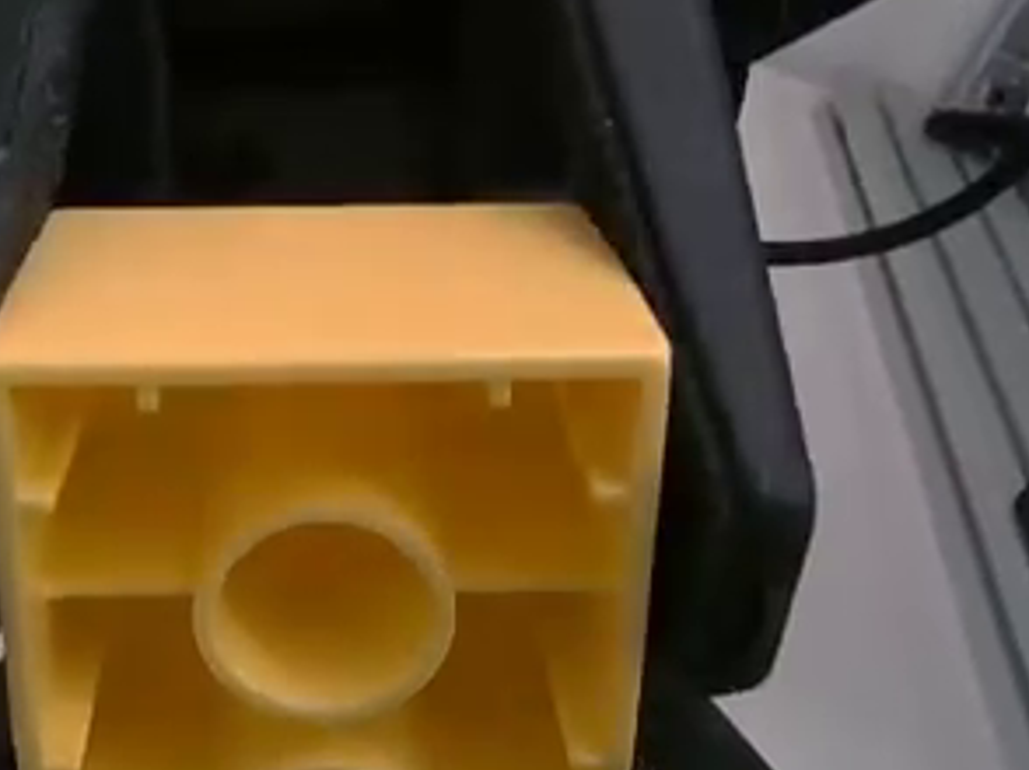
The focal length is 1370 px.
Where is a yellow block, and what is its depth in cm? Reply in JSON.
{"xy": [323, 463], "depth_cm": 6.6}
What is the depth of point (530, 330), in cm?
6.4
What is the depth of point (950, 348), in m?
0.65
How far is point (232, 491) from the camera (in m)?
0.07
